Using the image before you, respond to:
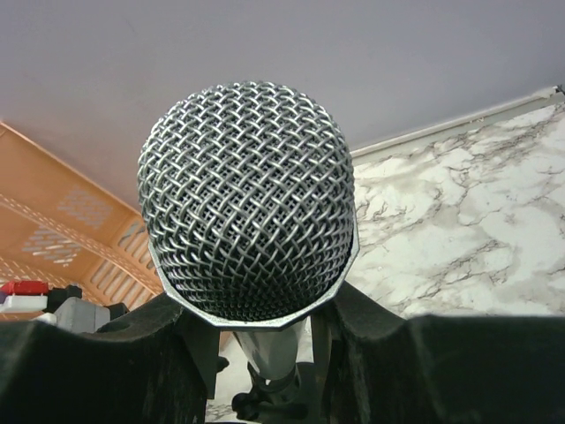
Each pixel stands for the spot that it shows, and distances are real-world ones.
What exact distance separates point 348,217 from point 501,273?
432 millimetres

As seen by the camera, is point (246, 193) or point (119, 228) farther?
point (119, 228)

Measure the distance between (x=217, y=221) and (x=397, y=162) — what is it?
1.725ft

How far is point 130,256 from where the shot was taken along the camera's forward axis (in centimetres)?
63.6

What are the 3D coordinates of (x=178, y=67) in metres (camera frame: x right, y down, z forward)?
(-0.133, -0.183, 0.429)

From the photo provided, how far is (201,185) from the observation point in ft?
0.238

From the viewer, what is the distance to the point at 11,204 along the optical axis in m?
0.474

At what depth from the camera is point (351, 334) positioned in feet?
0.206

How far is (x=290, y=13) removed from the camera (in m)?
0.390

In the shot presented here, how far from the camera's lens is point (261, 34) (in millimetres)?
406

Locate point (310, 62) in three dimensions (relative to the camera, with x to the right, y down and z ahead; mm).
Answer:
(32, -197, 446)

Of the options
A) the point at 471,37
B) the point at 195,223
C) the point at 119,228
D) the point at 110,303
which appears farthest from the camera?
the point at 119,228

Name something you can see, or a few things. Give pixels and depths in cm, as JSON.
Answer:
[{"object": "silver-grey microphone", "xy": [247, 203], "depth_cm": 7.2}]

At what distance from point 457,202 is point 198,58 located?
39.8 centimetres

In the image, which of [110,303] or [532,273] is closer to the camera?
[532,273]

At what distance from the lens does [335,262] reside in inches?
3.29

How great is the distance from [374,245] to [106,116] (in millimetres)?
419

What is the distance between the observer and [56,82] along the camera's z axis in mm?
424
